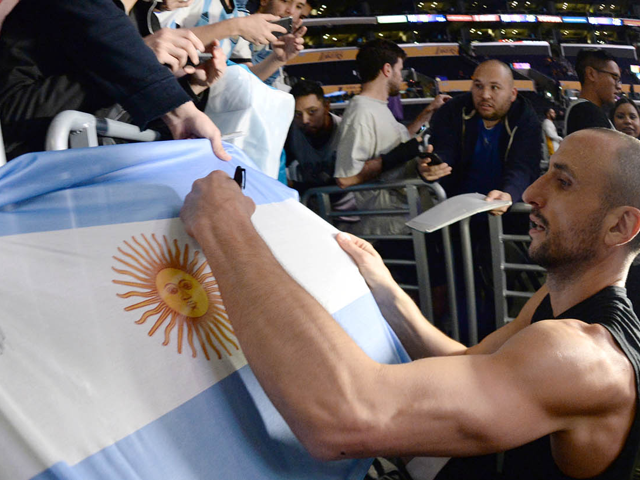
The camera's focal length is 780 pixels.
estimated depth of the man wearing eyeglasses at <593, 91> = 3.35 m
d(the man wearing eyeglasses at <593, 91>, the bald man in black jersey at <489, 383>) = 2.41 m
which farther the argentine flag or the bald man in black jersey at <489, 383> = The bald man in black jersey
